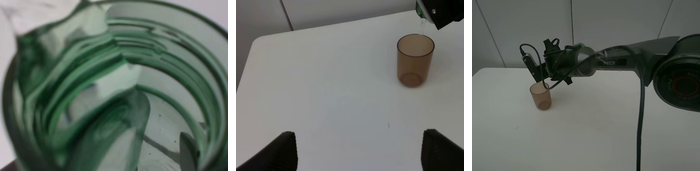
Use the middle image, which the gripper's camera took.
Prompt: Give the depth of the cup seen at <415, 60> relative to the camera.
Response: About 35.8cm.

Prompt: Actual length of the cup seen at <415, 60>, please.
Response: About 12.3cm.

